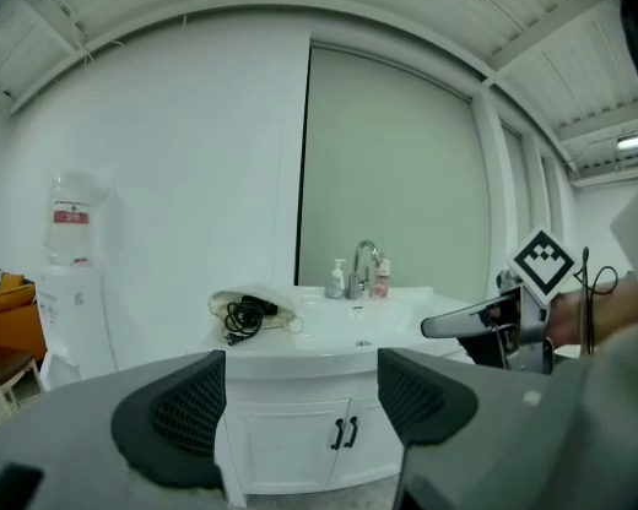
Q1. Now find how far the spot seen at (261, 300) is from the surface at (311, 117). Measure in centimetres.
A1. ~111.7 centimeters

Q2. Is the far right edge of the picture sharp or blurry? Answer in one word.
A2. Blurry

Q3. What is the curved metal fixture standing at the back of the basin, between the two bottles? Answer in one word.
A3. Faucet

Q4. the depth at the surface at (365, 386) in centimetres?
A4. ~36.3 centimeters

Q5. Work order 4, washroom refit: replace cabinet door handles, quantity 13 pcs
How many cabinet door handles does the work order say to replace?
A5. The work order says to replace 13 cabinet door handles.

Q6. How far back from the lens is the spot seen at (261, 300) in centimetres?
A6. ~50.0 centimeters

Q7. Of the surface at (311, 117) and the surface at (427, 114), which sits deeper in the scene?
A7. the surface at (427, 114)

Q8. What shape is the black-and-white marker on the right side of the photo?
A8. Square, tilted like a diamond

